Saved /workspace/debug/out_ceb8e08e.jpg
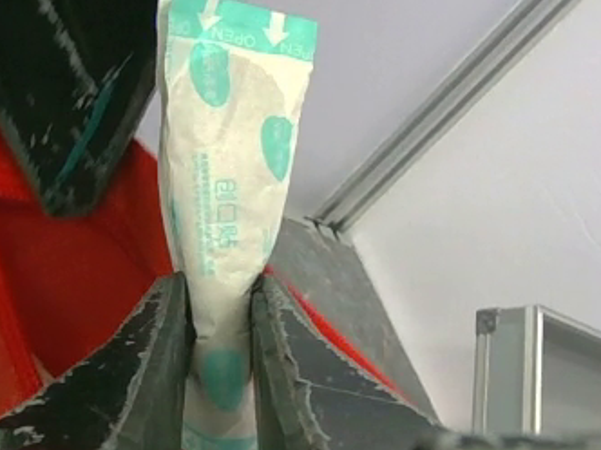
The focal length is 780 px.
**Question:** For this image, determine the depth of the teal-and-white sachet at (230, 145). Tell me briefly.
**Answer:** Close to 14.3 centimetres.

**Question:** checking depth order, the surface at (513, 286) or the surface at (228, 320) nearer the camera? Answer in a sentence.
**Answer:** It's the surface at (228, 320).

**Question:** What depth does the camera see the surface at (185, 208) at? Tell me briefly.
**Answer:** 14.1 centimetres or so.

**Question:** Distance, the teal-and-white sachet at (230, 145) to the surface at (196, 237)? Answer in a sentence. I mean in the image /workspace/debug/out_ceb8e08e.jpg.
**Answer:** It's about 1.8 centimetres.

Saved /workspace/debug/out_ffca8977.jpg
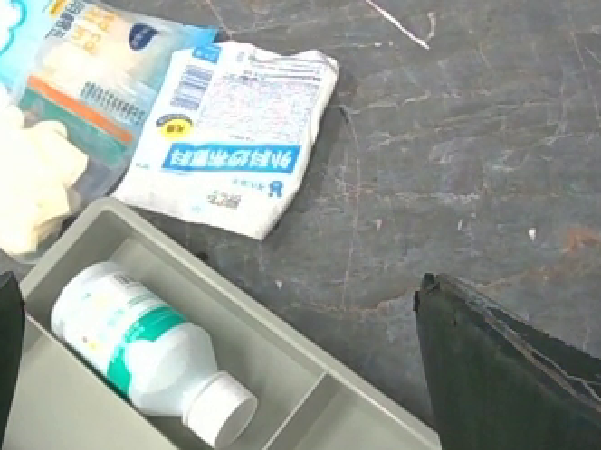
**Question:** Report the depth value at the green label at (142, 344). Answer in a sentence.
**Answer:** The camera is 34.0 centimetres from the green label at (142, 344).

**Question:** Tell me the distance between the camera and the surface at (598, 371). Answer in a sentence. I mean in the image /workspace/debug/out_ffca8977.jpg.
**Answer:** That's 10.1 centimetres.

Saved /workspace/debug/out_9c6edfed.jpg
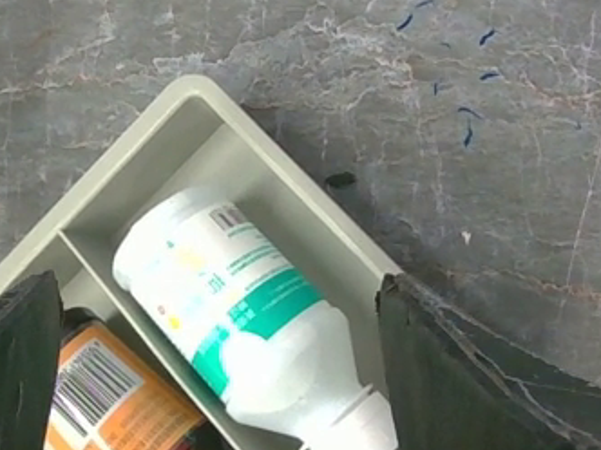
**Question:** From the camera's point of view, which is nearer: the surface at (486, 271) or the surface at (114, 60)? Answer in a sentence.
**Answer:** It's the surface at (486, 271).

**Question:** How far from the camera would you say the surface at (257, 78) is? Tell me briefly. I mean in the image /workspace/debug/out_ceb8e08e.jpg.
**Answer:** About 14.4 centimetres.

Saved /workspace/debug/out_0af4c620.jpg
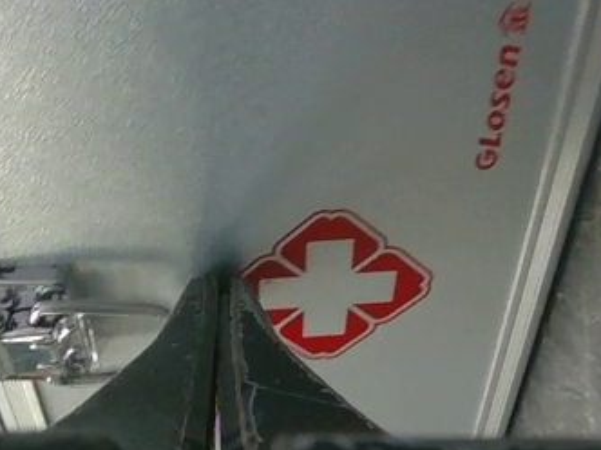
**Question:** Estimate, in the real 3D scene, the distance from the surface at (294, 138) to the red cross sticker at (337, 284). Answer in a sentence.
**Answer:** I'd say 3.7 centimetres.

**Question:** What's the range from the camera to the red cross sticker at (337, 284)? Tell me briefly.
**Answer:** Maybe 15.2 centimetres.

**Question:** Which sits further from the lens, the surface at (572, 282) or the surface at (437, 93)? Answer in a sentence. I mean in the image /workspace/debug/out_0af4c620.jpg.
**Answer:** The surface at (572, 282) is the farther one.

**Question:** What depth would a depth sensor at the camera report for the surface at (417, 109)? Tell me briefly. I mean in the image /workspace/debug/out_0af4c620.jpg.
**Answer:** 12.6 centimetres, roughly.

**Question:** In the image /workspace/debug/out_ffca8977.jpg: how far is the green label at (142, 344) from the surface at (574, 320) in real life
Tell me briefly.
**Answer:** Around 19.3 centimetres, point to point.

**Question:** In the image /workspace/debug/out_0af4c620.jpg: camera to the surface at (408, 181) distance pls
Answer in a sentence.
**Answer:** It's 13.6 centimetres away.

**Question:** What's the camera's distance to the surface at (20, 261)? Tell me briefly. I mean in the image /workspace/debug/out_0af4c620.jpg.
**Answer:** Approximately 13.7 centimetres.

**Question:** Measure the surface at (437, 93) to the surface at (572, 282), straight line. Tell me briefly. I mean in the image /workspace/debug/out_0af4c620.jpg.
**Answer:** roughly 5.4 centimetres

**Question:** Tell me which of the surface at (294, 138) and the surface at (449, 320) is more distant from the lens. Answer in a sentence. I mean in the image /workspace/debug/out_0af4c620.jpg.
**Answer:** That's the surface at (449, 320).

